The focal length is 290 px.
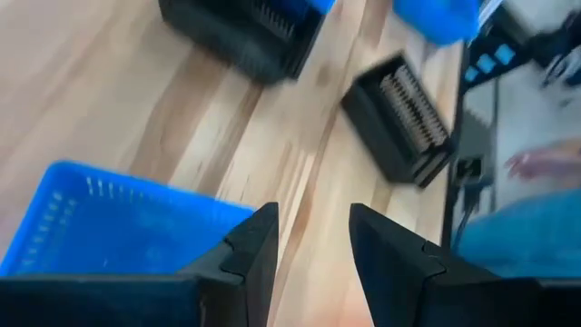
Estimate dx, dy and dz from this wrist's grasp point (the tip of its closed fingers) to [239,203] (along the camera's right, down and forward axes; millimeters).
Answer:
(-64, 19, 188)

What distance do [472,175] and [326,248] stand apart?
0.844ft

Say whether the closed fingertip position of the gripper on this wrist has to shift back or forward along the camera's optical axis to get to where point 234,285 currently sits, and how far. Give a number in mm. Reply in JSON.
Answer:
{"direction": "back", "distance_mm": 59}

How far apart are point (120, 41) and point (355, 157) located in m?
0.287

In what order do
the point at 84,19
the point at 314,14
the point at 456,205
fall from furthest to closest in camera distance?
the point at 456,205
the point at 314,14
the point at 84,19

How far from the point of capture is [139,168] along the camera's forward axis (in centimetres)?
26.1

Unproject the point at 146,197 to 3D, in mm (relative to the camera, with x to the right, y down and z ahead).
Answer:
(-122, 26, 244)

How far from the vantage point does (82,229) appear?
0.767ft

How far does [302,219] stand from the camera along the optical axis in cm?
32.7

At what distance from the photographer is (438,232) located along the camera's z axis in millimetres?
426

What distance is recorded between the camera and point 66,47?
0.254 metres

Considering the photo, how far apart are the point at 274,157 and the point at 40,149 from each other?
20.4cm

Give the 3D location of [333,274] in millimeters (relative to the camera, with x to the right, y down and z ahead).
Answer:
(46, 123, 332)

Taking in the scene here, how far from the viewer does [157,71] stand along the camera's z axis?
28.6 centimetres

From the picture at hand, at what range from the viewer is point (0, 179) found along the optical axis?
21.6 cm

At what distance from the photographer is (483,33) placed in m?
0.690

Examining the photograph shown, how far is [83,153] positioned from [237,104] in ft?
0.486

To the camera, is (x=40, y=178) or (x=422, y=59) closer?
(x=40, y=178)

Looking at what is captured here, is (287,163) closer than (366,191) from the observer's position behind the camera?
Yes

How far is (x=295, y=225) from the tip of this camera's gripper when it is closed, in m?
0.217

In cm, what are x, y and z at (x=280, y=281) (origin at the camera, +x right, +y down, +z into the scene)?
(-1.2, 11.8, 30.2)

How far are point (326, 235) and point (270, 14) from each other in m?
0.275

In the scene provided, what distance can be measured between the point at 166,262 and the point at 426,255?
245mm

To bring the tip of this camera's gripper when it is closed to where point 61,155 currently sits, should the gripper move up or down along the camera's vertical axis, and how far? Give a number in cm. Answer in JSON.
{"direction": "up", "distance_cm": 2.8}

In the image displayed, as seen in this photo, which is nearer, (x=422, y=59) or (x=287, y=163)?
(x=287, y=163)

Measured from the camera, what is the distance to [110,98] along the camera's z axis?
0.857ft

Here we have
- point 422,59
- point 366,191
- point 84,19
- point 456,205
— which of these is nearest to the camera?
point 84,19
